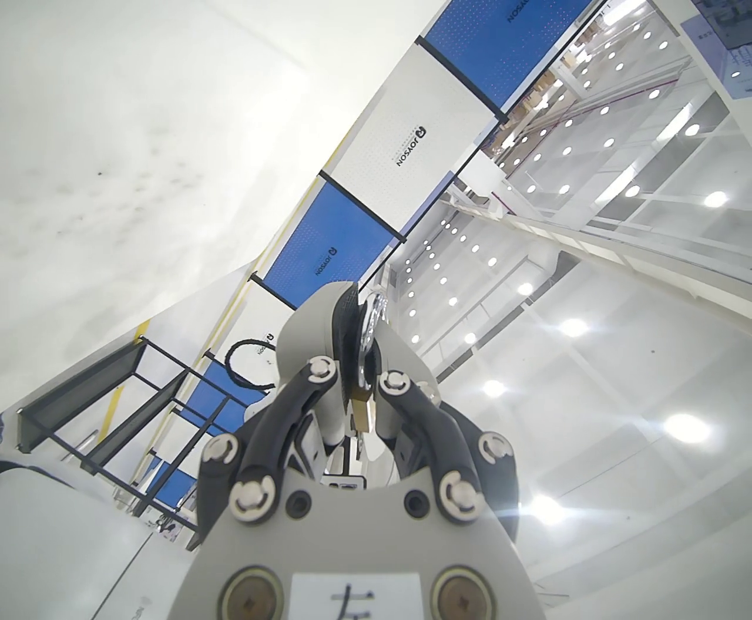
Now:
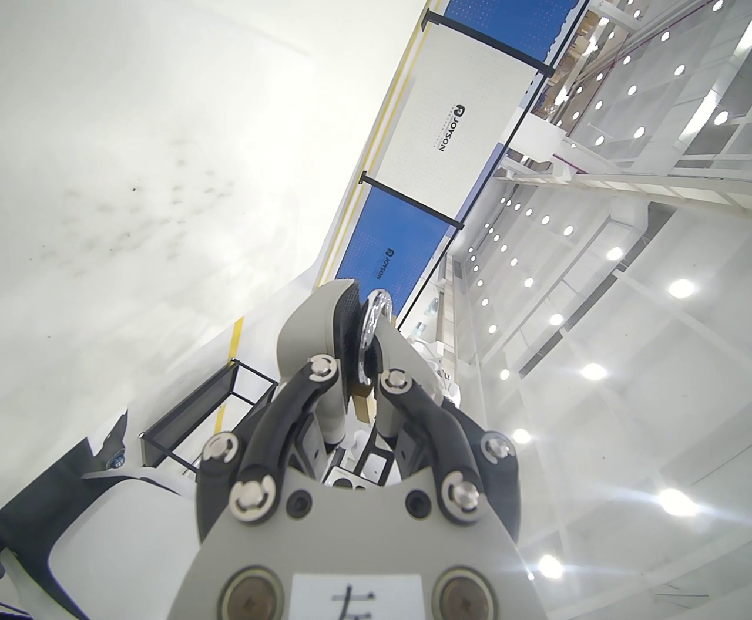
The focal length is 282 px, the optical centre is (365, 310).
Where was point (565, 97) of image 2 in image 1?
[511, 143]
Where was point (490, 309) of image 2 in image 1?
[416, 320]
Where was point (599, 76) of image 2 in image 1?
[543, 132]
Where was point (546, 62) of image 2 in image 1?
[503, 109]
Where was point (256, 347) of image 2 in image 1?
[171, 326]
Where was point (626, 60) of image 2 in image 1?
[568, 123]
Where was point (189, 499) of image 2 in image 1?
[84, 493]
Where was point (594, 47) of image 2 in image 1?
[545, 104]
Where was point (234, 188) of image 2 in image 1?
[200, 180]
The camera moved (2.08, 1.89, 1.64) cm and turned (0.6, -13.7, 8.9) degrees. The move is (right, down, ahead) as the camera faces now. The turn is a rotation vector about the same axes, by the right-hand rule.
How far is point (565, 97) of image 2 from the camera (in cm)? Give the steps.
Match in image 1: (511, 143)
Lens distortion: too large to triangulate
Estimated depth ≈ 631.1 cm
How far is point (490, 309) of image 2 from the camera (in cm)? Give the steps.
Match in image 1: (416, 320)
Lens distortion: small
With the camera's turn undone = (416, 320) rotated by (-0.6, 13.7, -8.9) degrees = (491, 310)
Shift in x = 491 - 490 = 1 px, too small to triangulate
Estimated depth ≈ 715.1 cm
